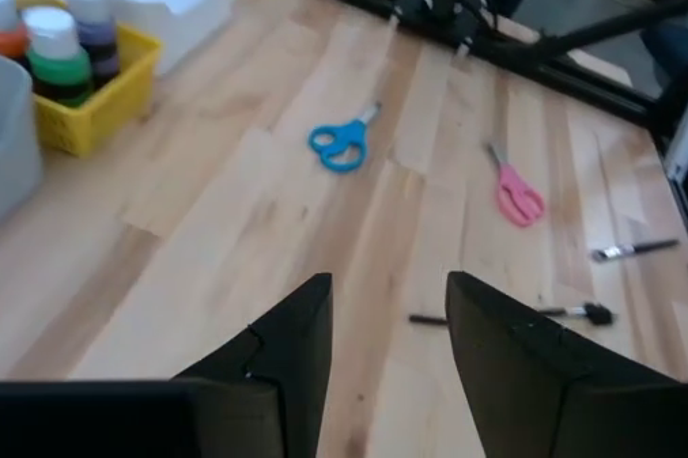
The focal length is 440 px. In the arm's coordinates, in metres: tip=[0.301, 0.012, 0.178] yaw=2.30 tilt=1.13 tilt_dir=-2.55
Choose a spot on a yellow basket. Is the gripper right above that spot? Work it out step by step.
Yellow basket: at (76, 129)
Going straight down, the gripper lands: below the picture
Gap right in the picture ≈ -0.177 m
Gap up in the picture ≈ 0.194 m
Picture right, in the arm's axes = (cos(yaw), sin(yaw)) = (cos(2.30), sin(2.30)) = (-0.666, 0.746)
Picture up, in the arm's axes = (-sin(yaw), cos(yaw)) = (-0.746, -0.666)
Move = gap right × picture right + gap up × picture up = -0.177 × (-0.666, 0.746) + 0.194 × (-0.746, -0.666) = (-0.027, -0.261) m
New position = tip + move = (0.301, 0.012) + (-0.027, -0.261) = (0.274, -0.249) m
Distance to move = √((-0.027)² + (-0.261)²) = 0.262 m
Lined up (within 0.02 m)? 0.262 ≥ 0.02, so no
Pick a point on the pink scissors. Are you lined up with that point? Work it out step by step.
Pink scissors: at (521, 201)
Going straight down, the gripper lands: below the picture
Gap right in the picture ≈ 0.214 m
Gap up in the picture ≈ 0.263 m
Picture right, in the arm's axes = (cos(yaw), sin(yaw)) = (cos(2.30), sin(2.30)) = (-0.666, 0.746)
Picture up, in the arm's axes = (-sin(yaw), cos(yaw)) = (-0.746, -0.666)
Move = gap right × picture right + gap up × picture up = 0.214 × (-0.666, 0.746) + 0.263 × (-0.746, -0.666) = (-0.339, -0.016) m
New position = tip + move = (0.301, 0.012) + (-0.339, -0.016) = (-0.038, -0.004) m
Distance to move = √((-0.339)² + (-0.016)²) = 0.339 m
Lined up (within 0.02 m)? 0.339 ≥ 0.02, so no
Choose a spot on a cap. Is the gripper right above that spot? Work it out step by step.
Cap: at (49, 23)
Going straight down, the gripper lands: below the picture
Gap right in the picture ≈ -0.188 m
Gap up in the picture ≈ 0.212 m
Picture right, in the arm's axes = (cos(yaw), sin(yaw)) = (cos(2.30), sin(2.30)) = (-0.666, 0.746)
Picture up, in the arm's axes = (-sin(yaw), cos(yaw)) = (-0.746, -0.666)
Move = gap right × picture right + gap up × picture up = -0.188 × (-0.666, 0.746) + 0.212 × (-0.746, -0.666) = (-0.033, -0.281) m
New position = tip + move = (0.301, 0.012) + (-0.033, -0.281) = (0.268, -0.269) m
Distance to move = √((-0.033)² + (-0.281)²) = 0.283 m
Lined up (within 0.02 m)? 0.283 ≥ 0.02, so no
